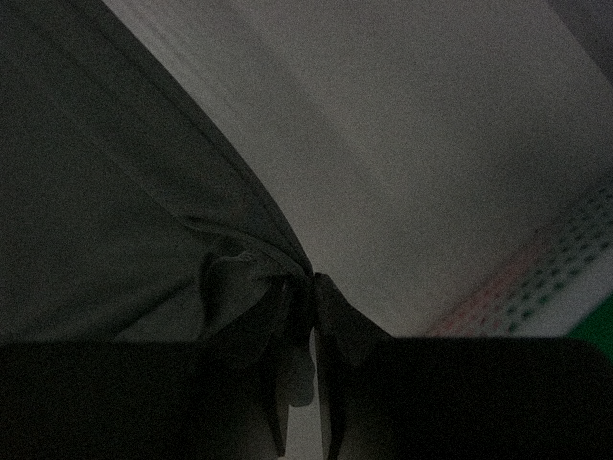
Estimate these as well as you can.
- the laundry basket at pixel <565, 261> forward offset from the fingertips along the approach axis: 2.3 centimetres
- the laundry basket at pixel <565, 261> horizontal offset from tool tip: Right 12.3 centimetres
